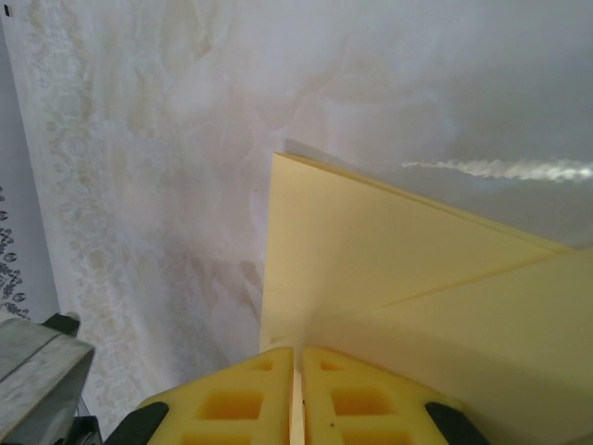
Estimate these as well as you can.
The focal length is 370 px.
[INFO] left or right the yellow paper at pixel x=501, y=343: right
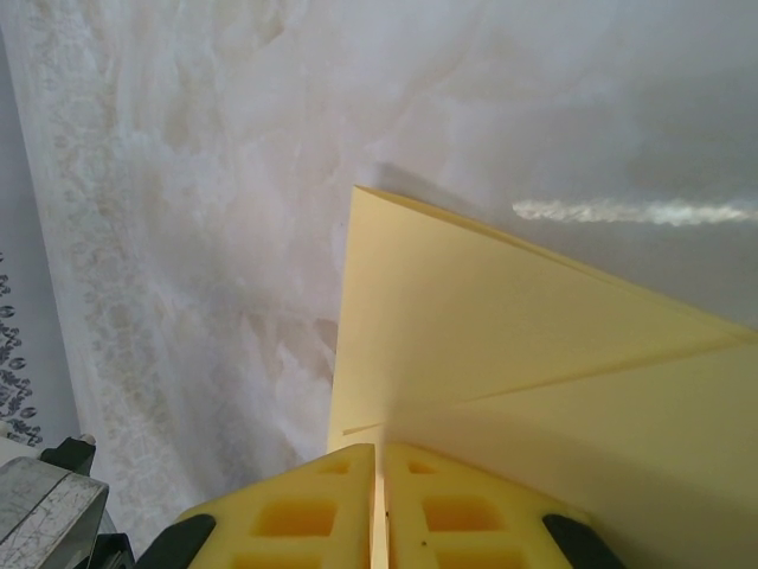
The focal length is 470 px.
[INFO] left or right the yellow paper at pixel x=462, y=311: right
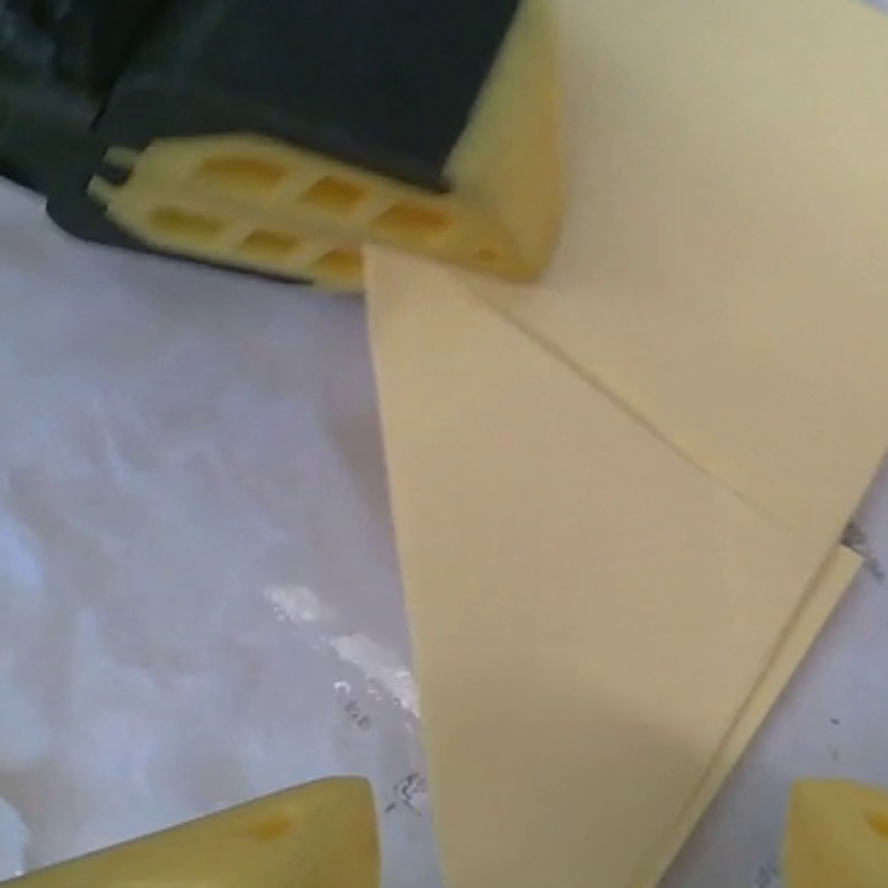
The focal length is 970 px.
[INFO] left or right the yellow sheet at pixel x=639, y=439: right
